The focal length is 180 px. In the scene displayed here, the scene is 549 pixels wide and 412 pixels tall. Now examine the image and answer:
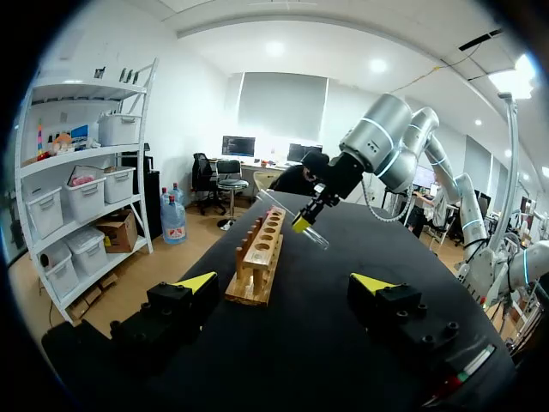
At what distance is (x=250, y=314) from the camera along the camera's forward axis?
0.231m

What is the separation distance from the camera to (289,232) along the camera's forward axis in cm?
53.5

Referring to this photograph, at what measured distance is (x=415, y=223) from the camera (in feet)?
6.826

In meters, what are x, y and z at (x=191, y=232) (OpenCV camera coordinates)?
(-1.065, 0.262, 1.910)

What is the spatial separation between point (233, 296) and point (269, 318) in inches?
2.57

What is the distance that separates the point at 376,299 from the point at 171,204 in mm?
1867

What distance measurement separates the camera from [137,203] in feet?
4.334

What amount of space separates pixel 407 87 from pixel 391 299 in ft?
10.201

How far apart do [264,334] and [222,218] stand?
237.7cm

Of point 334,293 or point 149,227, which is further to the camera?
point 149,227

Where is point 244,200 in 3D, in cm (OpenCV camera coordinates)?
(-66.1, -16.1, 308.8)

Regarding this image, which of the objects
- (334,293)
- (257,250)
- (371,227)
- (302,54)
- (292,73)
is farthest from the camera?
(292,73)

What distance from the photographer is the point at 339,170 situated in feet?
1.080

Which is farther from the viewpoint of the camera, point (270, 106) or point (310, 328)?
point (270, 106)

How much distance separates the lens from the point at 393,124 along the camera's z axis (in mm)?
285

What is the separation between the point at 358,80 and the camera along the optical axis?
211.4cm

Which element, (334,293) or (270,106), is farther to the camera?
(270,106)

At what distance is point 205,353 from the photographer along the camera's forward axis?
0.151 meters

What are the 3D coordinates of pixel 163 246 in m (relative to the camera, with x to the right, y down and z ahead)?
(-1.208, 0.374, 1.511)

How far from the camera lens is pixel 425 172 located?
207.5 cm

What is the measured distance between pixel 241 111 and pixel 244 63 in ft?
2.934

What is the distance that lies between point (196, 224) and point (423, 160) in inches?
143.16

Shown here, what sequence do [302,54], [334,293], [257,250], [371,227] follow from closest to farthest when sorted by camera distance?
[257,250]
[334,293]
[371,227]
[302,54]
